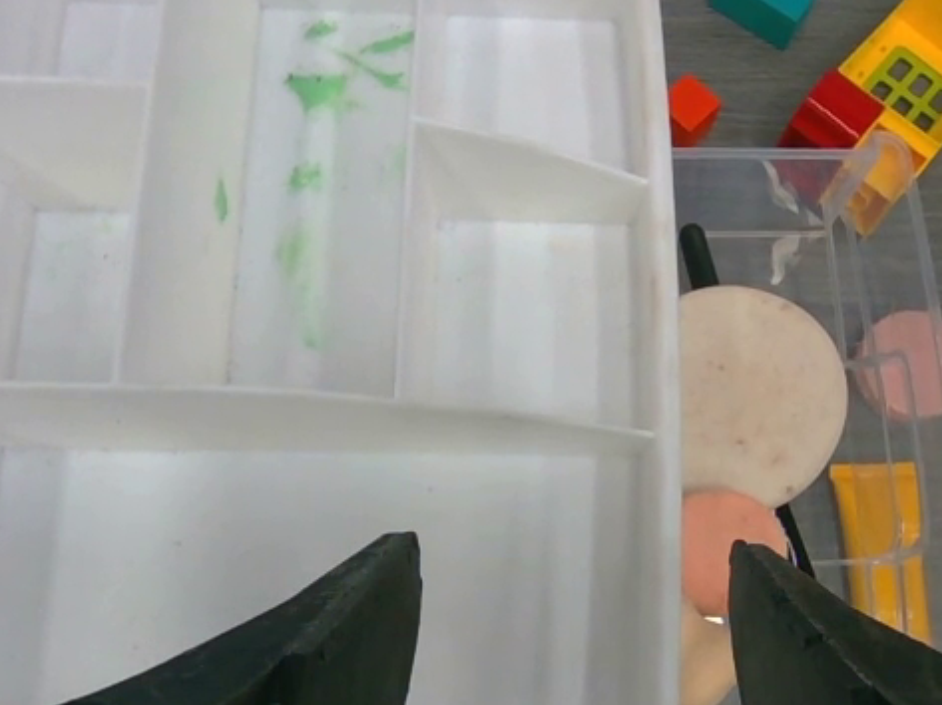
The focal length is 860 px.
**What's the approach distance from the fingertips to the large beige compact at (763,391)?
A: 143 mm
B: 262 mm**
A

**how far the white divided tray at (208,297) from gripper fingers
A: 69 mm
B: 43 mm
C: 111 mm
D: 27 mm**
C

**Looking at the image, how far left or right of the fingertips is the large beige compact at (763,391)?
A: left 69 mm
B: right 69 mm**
B

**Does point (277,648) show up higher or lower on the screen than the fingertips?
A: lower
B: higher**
A

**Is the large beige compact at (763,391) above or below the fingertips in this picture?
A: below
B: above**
B

